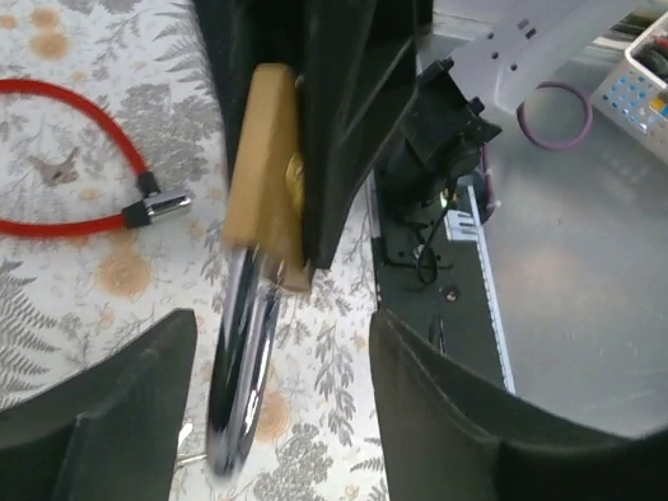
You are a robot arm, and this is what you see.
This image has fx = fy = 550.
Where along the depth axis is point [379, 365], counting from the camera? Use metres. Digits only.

0.131

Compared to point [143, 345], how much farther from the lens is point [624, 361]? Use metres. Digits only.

0.474

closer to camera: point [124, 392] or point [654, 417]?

point [124, 392]

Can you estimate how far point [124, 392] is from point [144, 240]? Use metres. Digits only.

0.427

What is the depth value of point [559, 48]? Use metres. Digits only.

0.433

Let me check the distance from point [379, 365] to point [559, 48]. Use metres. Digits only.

0.388

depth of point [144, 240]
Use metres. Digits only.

0.488

